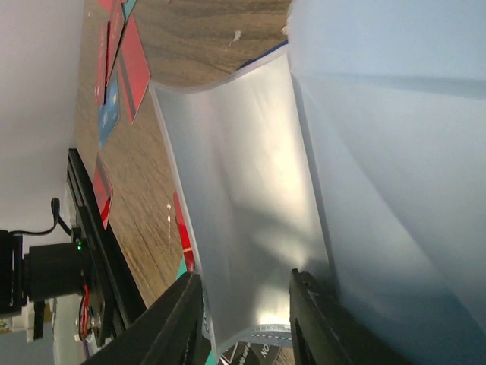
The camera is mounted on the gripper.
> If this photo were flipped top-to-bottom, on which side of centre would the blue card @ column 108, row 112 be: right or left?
left
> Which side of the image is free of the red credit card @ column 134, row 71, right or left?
right
